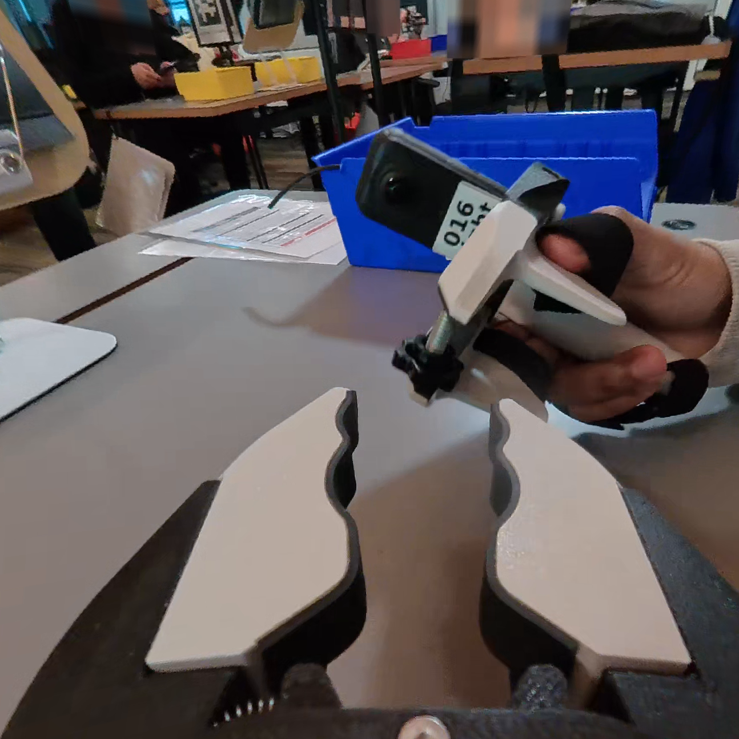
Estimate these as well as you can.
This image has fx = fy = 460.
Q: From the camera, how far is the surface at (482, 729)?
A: 4.5 centimetres
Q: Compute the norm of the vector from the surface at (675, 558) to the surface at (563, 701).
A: 3.3 centimetres
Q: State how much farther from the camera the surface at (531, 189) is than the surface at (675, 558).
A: 10.3 centimetres
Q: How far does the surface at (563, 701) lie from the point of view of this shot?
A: 5.0 centimetres
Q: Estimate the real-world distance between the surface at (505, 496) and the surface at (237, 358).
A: 32.2 centimetres
